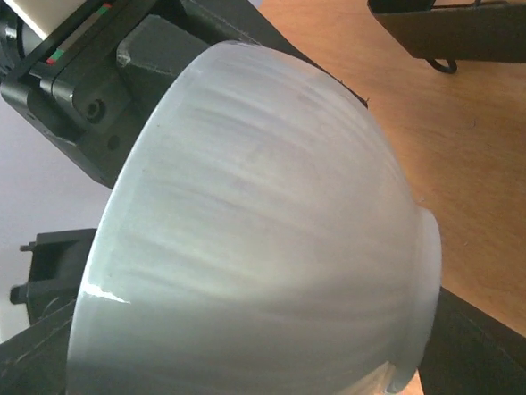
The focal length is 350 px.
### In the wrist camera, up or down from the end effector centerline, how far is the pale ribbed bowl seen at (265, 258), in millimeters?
32 up

